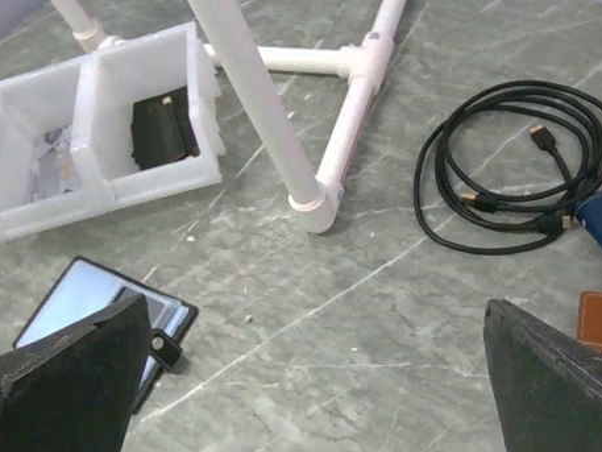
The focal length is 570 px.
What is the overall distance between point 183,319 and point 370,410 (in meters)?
0.185

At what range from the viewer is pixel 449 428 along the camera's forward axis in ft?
1.329

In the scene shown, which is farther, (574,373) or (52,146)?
(52,146)

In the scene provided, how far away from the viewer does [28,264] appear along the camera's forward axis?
603 millimetres

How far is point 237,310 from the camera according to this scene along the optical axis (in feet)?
1.658

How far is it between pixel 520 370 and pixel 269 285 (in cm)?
40.2

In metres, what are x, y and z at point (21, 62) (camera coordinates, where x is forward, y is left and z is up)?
(0.809, 0.381, 0.223)

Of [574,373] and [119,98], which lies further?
[119,98]

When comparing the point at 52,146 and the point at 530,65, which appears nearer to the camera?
the point at 530,65

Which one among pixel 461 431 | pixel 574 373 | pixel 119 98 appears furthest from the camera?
pixel 119 98

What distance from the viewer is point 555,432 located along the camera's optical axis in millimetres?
97

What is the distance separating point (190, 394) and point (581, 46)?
19.69 inches

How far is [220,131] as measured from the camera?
1.911 feet

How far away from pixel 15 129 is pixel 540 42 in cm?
57.3

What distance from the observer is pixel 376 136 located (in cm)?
57.0

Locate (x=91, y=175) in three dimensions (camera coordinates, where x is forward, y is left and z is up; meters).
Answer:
(0.560, 0.199, 0.048)

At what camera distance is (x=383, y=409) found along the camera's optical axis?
1.396ft

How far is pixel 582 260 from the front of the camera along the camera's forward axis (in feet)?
1.460

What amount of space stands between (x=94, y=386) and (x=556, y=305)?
397 millimetres

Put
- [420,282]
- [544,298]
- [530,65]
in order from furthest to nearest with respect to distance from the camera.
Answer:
[530,65]
[420,282]
[544,298]

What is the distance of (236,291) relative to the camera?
51.6 centimetres

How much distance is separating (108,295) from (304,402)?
0.714 feet

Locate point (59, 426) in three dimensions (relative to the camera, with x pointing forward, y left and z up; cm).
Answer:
(10.3, 4.3, -3.6)
